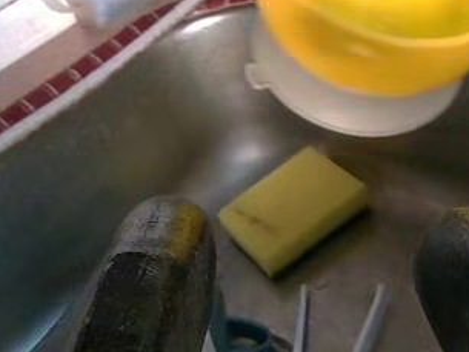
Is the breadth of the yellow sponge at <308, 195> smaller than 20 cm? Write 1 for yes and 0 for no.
1
